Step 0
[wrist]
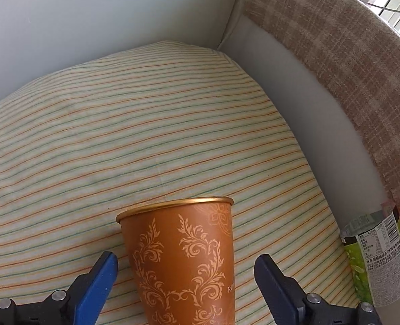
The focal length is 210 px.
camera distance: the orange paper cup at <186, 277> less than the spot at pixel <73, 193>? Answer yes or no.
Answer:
yes
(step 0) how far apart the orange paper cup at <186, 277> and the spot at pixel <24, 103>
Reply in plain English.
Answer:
distance from the orange paper cup at <186, 277> to the spot at pixel <24, 103> is roughly 25.9 cm
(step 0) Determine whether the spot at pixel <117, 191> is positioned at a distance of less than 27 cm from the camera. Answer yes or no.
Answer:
yes
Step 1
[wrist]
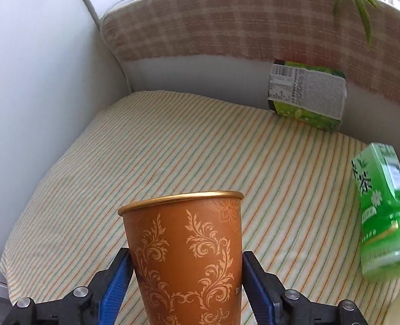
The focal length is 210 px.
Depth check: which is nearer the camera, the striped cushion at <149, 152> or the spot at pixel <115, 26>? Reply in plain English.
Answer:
Between the spot at pixel <115, 26> and the striped cushion at <149, 152>, the nearer to the camera turns out to be the striped cushion at <149, 152>.
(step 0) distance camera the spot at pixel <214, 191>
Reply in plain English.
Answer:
Looking through the camera, the spot at pixel <214, 191> is about 18.0 cm away.
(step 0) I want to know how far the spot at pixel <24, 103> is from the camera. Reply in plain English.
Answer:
From where the picture was taken, the spot at pixel <24, 103> is about 17.7 cm away.
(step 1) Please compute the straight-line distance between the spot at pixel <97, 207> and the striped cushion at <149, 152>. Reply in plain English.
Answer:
distance from the spot at pixel <97, 207> to the striped cushion at <149, 152> is roughly 10.5 cm
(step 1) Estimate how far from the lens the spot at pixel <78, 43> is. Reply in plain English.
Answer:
The camera is separated from the spot at pixel <78, 43> by 35.3 cm.
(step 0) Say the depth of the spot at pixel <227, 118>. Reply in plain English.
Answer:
The camera's distance to the spot at pixel <227, 118> comes out to 22.6 cm.
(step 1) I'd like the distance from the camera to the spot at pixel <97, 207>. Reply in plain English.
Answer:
The distance between the lens and the spot at pixel <97, 207> is 24.4 cm.
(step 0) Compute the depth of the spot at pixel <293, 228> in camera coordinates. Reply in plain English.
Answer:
The spot at pixel <293, 228> appears at a camera distance of 18.3 cm.
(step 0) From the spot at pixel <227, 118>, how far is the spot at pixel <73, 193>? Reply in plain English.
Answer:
A straight line from the spot at pixel <227, 118> to the spot at pixel <73, 193> would be 17.2 cm long.
